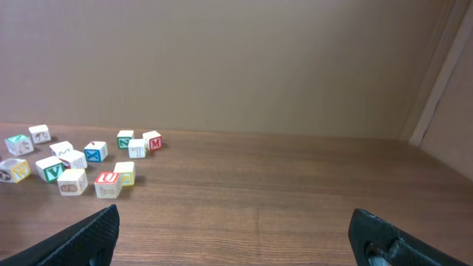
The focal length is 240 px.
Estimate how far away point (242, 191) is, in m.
0.422
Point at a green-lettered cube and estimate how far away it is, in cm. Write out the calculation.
Location: (49, 166)
Endpoints: (47, 157), (54, 180)
Span in pixels = sqrt((54 - 47)**2 + (180 - 157)**2) = 24 px
Actual span ~ 4.1 cm
Depth = focal length * actual span / span in pixels = 240 * 4.1 / 24 = 41.0 cm
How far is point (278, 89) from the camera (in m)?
0.610
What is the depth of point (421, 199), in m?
0.443
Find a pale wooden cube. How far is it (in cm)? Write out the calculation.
Location: (72, 183)
Endpoints: (72, 169), (72, 195)
Span in pixels = 195 - 169 = 26 px
Actual span ~ 4.1 cm
Depth = focal length * actual span / span in pixels = 240 * 4.1 / 26 = 37.8 cm
